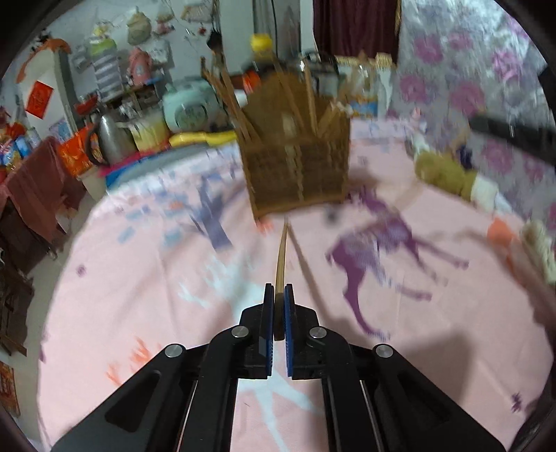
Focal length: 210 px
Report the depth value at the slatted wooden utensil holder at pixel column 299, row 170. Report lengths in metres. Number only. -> 0.269
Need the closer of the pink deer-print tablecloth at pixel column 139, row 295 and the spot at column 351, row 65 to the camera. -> pink deer-print tablecloth at pixel column 139, row 295
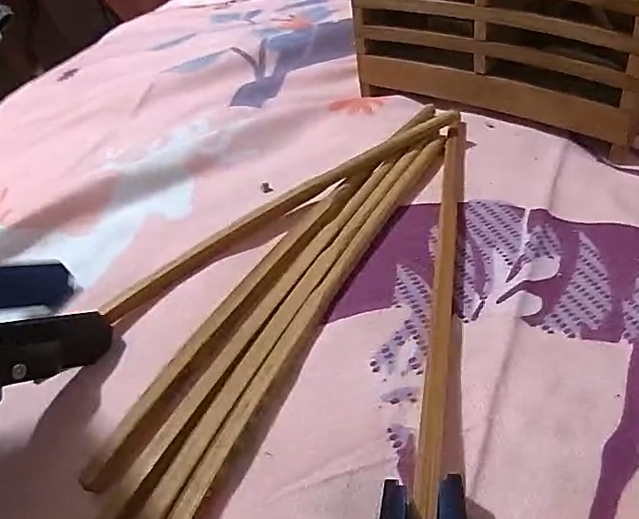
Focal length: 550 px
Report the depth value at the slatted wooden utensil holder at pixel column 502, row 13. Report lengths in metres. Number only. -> 0.210
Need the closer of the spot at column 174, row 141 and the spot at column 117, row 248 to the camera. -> spot at column 117, row 248
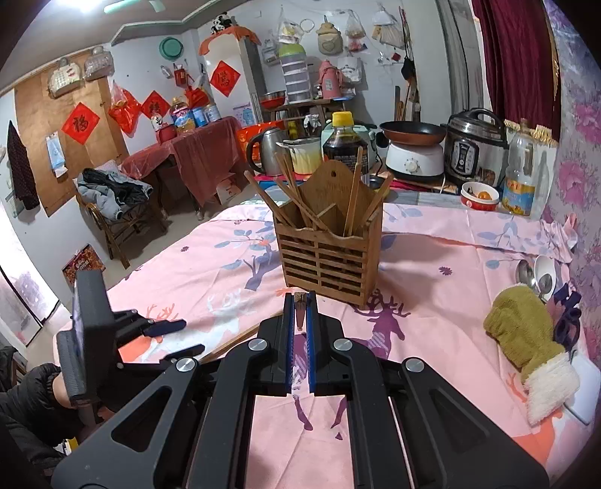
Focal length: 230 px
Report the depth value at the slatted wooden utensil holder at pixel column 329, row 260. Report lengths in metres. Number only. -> 0.319
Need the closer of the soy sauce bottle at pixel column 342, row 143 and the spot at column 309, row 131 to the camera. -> soy sauce bottle at pixel column 342, row 143
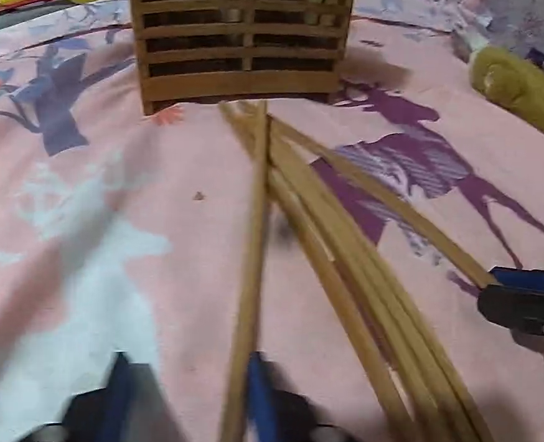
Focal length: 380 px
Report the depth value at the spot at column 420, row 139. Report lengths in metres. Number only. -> 0.252
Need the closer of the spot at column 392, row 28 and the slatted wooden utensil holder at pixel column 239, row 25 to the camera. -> slatted wooden utensil holder at pixel column 239, row 25
